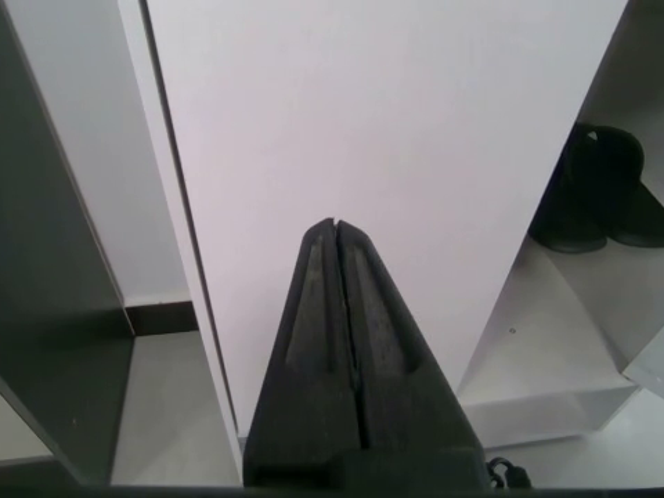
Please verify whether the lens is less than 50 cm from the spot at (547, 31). yep
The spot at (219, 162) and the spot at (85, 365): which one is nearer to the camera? spot at (219, 162)
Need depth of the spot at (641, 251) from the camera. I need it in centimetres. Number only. 55.9
